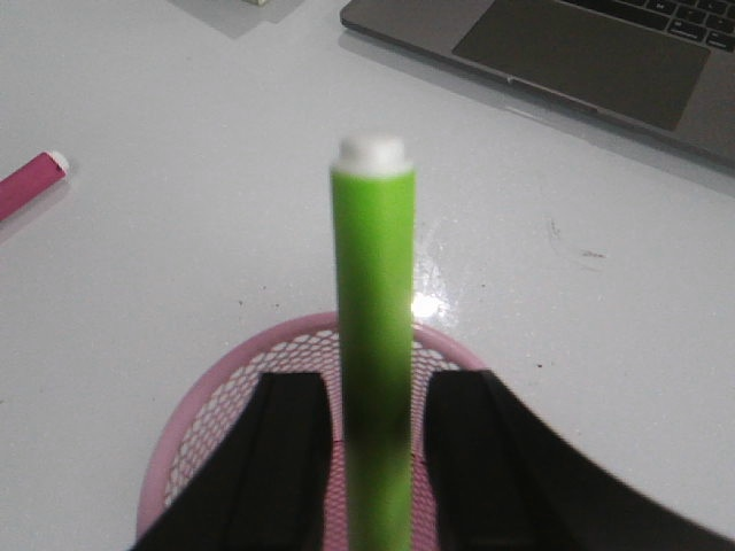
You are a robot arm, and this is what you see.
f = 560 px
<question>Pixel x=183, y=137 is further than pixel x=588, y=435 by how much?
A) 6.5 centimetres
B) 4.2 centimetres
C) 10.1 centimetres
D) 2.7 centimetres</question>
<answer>C</answer>
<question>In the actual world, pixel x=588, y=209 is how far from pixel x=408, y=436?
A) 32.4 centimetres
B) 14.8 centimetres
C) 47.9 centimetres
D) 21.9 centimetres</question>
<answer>D</answer>
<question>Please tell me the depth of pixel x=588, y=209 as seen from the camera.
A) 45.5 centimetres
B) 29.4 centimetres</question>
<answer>B</answer>
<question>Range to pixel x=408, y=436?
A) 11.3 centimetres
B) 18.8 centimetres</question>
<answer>A</answer>
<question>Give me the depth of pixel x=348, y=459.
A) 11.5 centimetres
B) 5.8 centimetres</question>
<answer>A</answer>
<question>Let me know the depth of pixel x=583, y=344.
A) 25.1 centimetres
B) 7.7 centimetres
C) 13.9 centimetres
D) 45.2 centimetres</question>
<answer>A</answer>
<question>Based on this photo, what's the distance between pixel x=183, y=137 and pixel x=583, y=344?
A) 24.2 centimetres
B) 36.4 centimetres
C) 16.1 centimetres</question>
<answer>A</answer>
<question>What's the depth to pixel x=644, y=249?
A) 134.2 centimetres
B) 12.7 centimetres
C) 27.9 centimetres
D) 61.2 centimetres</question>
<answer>C</answer>
